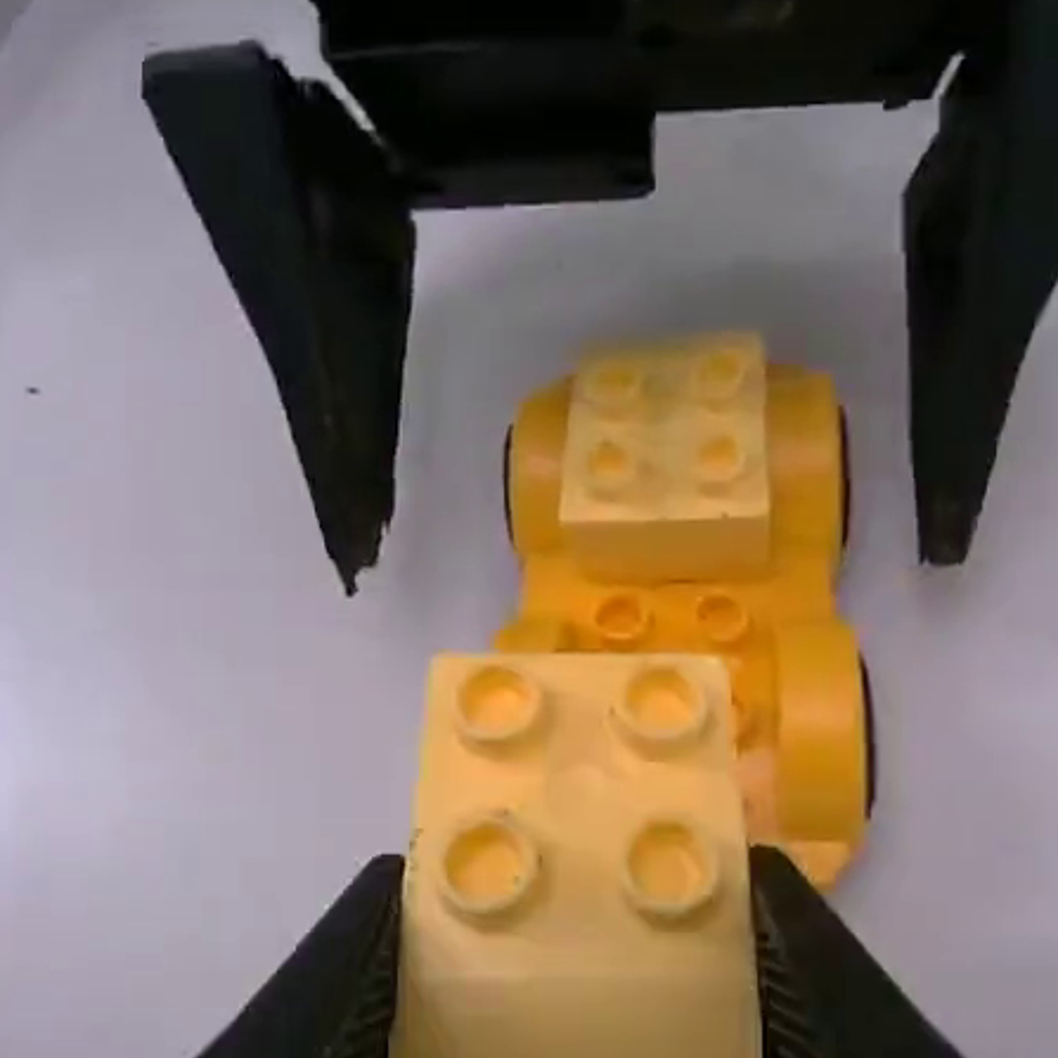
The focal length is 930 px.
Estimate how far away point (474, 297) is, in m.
0.230
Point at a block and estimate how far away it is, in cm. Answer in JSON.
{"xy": [576, 926], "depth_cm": 8.2}
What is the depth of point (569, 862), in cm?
8.6
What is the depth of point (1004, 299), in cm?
12.9
